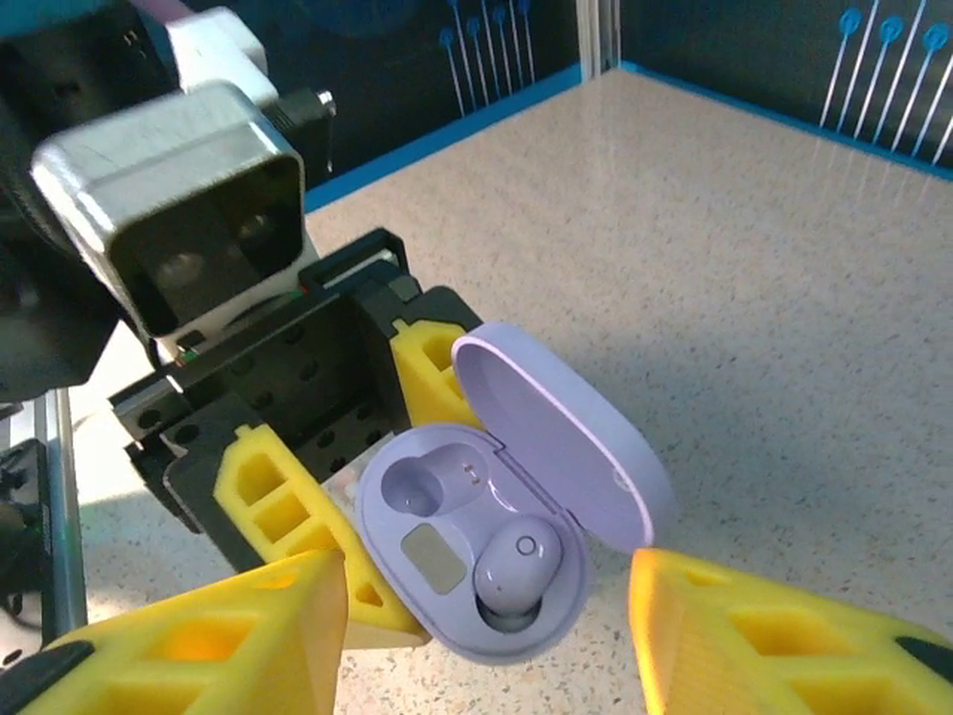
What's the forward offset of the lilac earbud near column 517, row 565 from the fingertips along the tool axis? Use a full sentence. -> For the fingertips to be even with the lilac earbud near column 517, row 565, the arm must advance 2 cm.
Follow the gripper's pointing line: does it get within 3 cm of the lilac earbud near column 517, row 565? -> Yep.
